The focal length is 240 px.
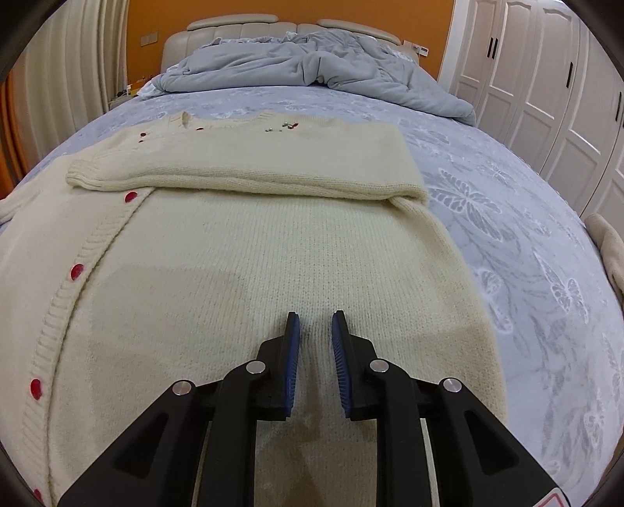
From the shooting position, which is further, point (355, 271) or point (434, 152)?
point (434, 152)

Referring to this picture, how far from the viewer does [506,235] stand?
0.670ft

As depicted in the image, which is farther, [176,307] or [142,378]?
[176,307]

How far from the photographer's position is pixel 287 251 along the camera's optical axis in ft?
0.451

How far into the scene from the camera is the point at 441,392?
59 millimetres

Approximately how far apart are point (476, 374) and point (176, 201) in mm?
222

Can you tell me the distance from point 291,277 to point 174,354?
70 millimetres

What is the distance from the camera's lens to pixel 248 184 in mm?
171

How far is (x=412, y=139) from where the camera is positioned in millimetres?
375

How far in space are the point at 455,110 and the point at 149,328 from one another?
3.879 feet

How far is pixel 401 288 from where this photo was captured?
0.126 m

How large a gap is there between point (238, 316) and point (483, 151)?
72.1 centimetres

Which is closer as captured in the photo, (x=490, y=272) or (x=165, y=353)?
(x=165, y=353)

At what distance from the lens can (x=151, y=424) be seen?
44 mm

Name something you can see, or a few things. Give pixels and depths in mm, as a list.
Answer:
- light blue butterfly-print bedsheet (507,203): 271 mm
- rumpled grey duvet (312,59): 651 mm
- cream knit cardigan (254,265): 127 mm

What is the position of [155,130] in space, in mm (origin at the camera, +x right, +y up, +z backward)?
(-252, 209, -282)

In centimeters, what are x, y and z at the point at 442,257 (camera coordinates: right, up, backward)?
(8.4, 0.3, -14.0)

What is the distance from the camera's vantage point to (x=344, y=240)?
148mm
